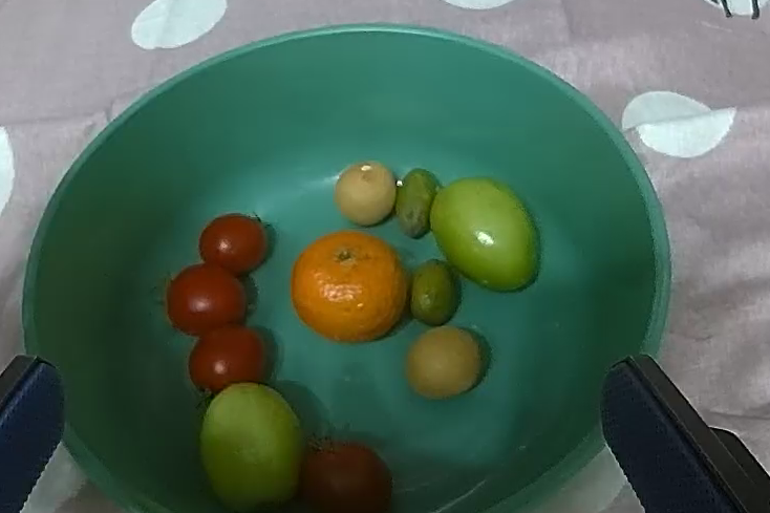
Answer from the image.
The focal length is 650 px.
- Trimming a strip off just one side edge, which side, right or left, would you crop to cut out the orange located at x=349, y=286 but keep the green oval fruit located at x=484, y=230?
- Left
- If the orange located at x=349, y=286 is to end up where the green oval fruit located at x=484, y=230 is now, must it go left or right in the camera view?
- Right
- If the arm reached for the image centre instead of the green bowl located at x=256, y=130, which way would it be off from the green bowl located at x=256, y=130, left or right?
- Right
